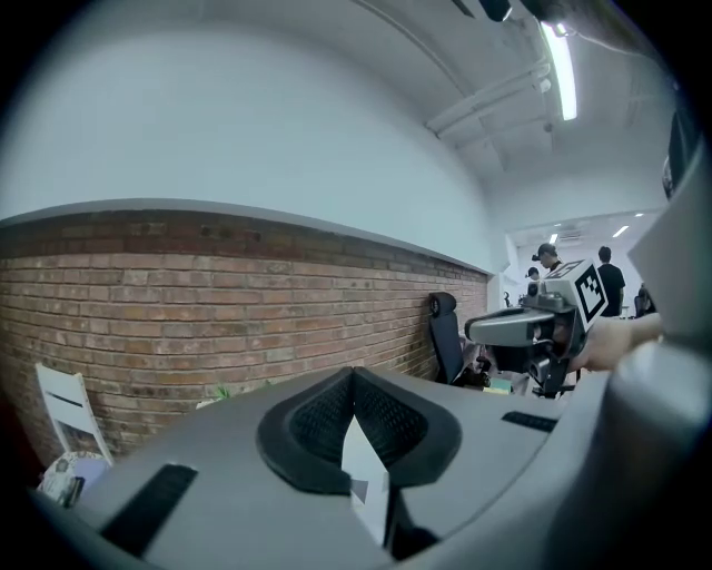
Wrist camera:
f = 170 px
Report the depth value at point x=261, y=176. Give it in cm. Maybe 45.5 centimeters.
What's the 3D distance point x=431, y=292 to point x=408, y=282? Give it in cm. Roughly 28.9 centimeters.
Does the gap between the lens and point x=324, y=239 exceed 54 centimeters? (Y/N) Y
